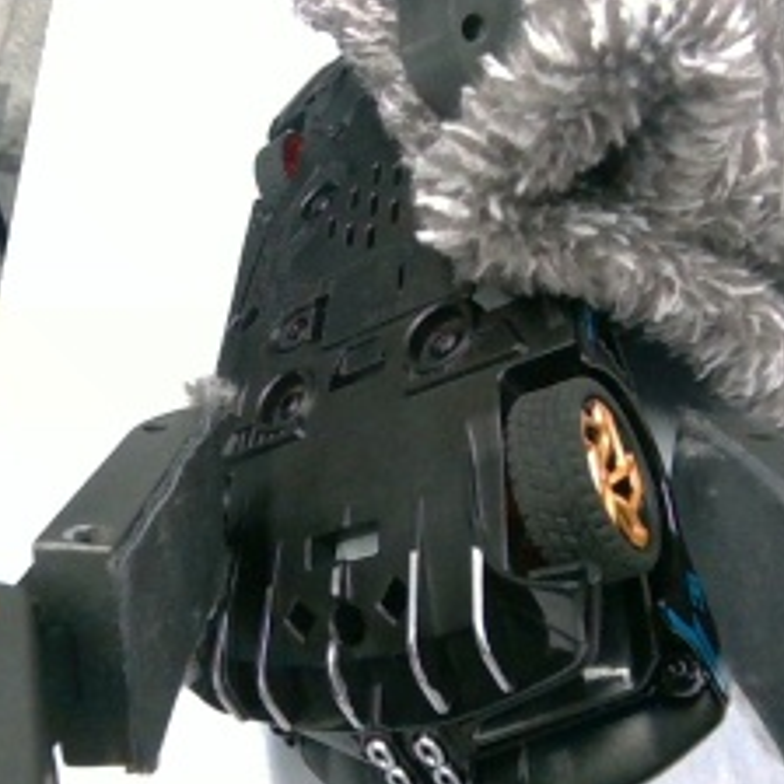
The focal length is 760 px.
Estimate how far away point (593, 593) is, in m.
0.07
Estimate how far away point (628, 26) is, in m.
0.08
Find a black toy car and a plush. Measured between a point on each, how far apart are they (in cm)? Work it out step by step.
Black toy car: at (467, 635), depth ≈ 6.8 cm
Plush: at (687, 152), depth ≈ 9.1 cm
Offset in the image plane ≈ 5.9 cm
Depth offset = 9.1 - 6.8 = 2.3 cm
Straight-line distance = sqrt(offset in the image plane^2 + depth offset^2) = sqrt(5.9^2 + 2.3^2) = 6.3 cm
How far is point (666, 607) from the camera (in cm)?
7.2
